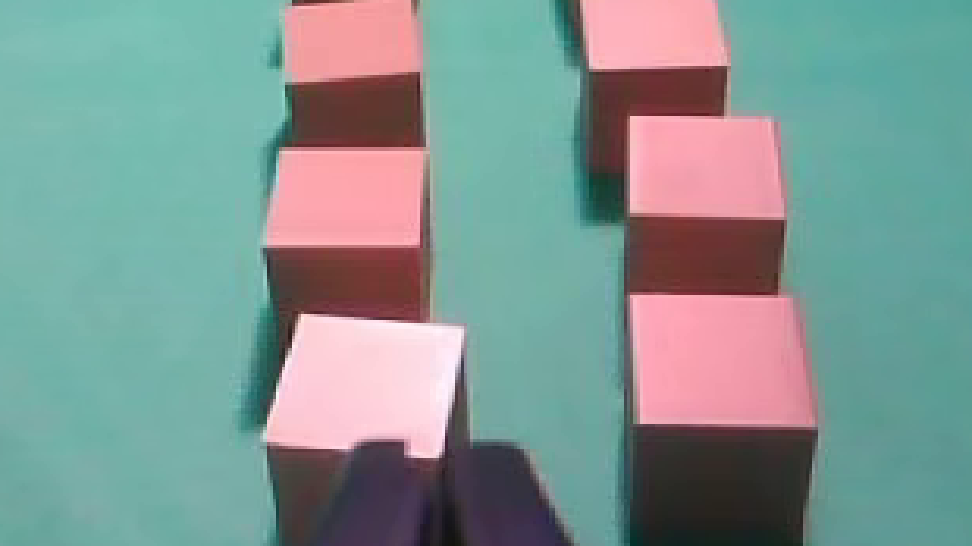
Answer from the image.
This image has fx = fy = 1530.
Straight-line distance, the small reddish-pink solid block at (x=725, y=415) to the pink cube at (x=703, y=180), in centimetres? about 5.5 cm
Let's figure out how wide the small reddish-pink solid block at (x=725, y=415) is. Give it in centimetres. about 2.9 cm
